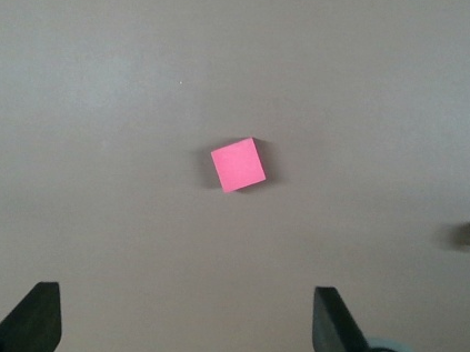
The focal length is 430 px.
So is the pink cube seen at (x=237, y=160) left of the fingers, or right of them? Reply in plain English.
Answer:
Relative to the end effector, the pink cube seen at (x=237, y=160) falls on the right.
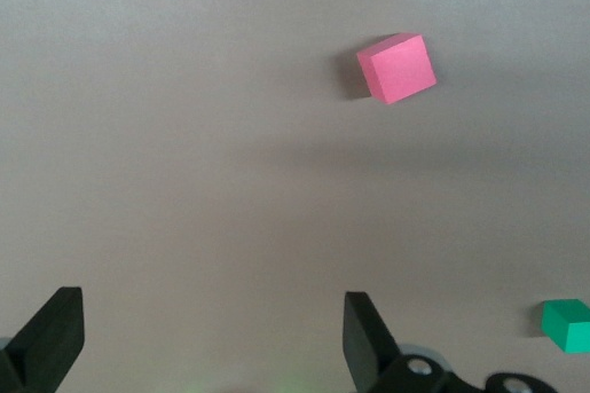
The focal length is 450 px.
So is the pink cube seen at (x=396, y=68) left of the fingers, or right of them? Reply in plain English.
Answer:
Relative to the end effector, the pink cube seen at (x=396, y=68) falls on the right.
